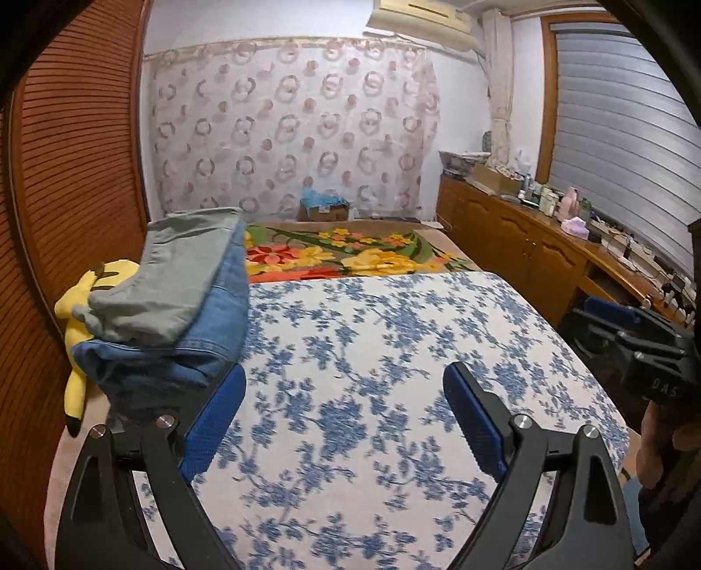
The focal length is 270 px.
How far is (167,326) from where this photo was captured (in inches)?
7.36

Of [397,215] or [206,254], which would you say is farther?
[397,215]

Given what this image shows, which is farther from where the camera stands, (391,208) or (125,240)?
(391,208)

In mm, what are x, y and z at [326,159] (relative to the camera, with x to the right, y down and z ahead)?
(-136, -1023, 1886)

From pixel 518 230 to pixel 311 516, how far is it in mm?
1712

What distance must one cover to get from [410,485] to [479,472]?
72mm

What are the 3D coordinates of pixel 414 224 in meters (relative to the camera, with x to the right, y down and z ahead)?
(0.433, -0.435, 1.609)

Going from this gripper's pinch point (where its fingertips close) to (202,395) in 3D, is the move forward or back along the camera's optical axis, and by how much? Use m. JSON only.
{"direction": "back", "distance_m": 0.051}

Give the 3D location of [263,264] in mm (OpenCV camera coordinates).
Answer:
(-321, -118, 1035)

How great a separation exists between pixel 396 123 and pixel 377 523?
2259 millimetres

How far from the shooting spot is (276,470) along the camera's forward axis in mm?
202

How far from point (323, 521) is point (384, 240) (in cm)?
127.9

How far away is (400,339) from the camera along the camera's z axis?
0.358 meters

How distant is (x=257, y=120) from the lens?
1.613 m

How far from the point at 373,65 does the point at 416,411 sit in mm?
2250

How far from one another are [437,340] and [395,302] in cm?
9.9

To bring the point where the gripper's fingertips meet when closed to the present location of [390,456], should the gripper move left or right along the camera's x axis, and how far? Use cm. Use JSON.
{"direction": "right", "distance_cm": 4.3}

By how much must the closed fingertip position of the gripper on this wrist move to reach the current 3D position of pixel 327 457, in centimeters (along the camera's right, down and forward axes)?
(-1.5, 11.5, 8.8)

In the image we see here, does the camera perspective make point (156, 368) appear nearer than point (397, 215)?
Yes

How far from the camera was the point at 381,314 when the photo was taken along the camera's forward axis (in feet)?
1.311

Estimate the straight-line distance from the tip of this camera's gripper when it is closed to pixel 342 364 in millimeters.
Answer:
193

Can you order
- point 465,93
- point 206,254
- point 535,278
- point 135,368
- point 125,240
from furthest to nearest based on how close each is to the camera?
point 465,93
point 535,278
point 125,240
point 206,254
point 135,368

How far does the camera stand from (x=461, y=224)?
1.920 m

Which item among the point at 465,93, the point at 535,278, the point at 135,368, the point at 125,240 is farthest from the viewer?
the point at 465,93

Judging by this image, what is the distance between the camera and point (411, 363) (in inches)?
12.69

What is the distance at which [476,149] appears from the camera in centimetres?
197.7

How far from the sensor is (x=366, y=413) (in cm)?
26.2
